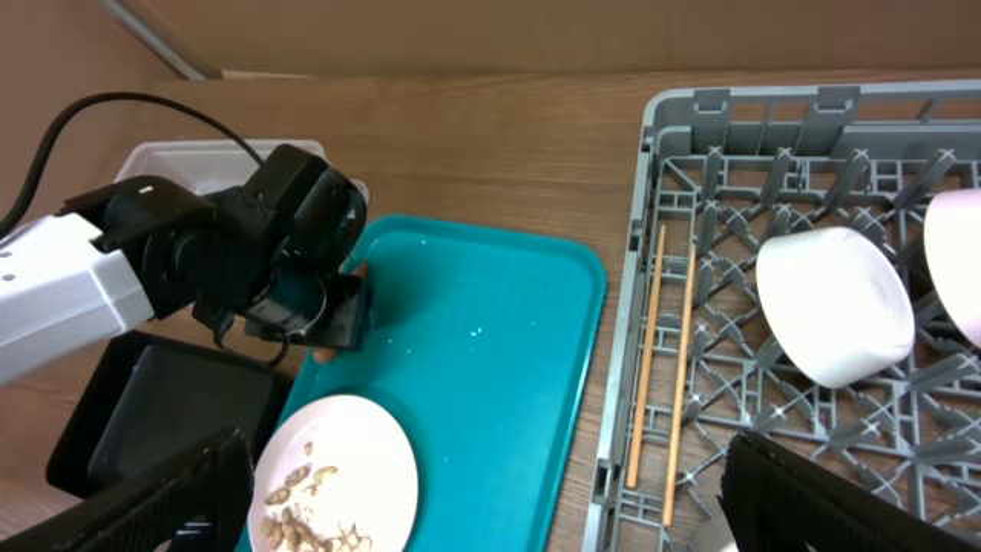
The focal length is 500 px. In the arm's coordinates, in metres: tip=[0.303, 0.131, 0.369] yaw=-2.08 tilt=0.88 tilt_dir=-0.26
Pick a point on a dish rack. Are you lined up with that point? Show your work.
Dish rack: at (777, 160)
Where the gripper would land if it went straight down: (602, 484)
Gap right in the picture ≈ 0.166 m
Gap up in the picture ≈ 0.254 m
Picture right, in the arm's axes = (cos(yaw), sin(yaw)) = (cos(-2.08), sin(-2.08)) = (-0.487, -0.873)
Picture up, in the arm's axes = (-sin(yaw), cos(yaw)) = (0.873, -0.487)
Move = gap right × picture right + gap up × picture up = 0.166 × (-0.487, -0.873) + 0.254 × (0.873, -0.487) = (0.141, -0.269) m
New position = tip + move = (0.303, 0.131) + (0.141, -0.269) = (0.444, -0.138) m
Distance to move = √(0.141² + (-0.269)²) = 0.304 m
Lined up (within 0.02 m)? 0.304 ≥ 0.02, so no
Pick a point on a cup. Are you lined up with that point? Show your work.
Cup: at (833, 292)
Where the gripper would land if it went straight down: (602, 484)
Gap right in the picture ≈ 0.162 m
Gap up in the picture ≈ 0.117 m
Picture right, in the arm's axes = (cos(yaw), sin(yaw)) = (cos(-2.08), sin(-2.08)) = (-0.487, -0.873)
Picture up, in the arm's axes = (-sin(yaw), cos(yaw)) = (0.873, -0.487)
Move = gap right × picture right + gap up × picture up = 0.162 × (-0.487, -0.873) + 0.117 × (0.873, -0.487) = (0.023, -0.198) m
New position = tip + move = (0.303, 0.131) + (0.023, -0.198) = (0.326, -0.067) m
Distance to move = √(0.023² + (-0.198)²) = 0.199 m
Lined up (within 0.02 m)? 0.199 ≥ 0.02, so no
